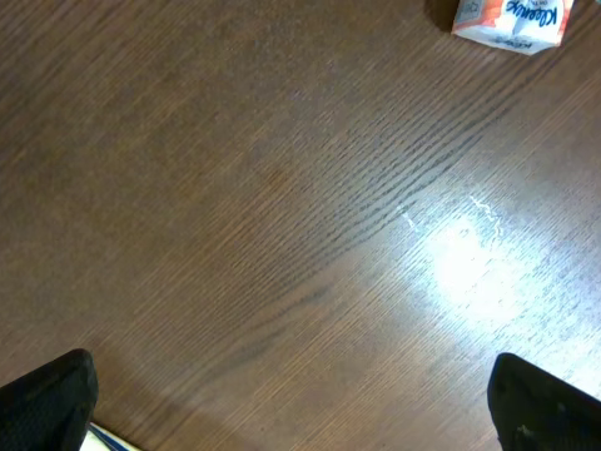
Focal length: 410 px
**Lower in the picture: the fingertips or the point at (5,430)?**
The point at (5,430) is lower in the picture.

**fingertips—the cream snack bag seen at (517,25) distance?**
20.8cm away.

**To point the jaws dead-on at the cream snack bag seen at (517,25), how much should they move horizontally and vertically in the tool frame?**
It's 11.4cm to the right and 7.8cm up.

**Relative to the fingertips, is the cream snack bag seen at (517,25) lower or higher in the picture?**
The cream snack bag seen at (517,25) is higher in the picture.

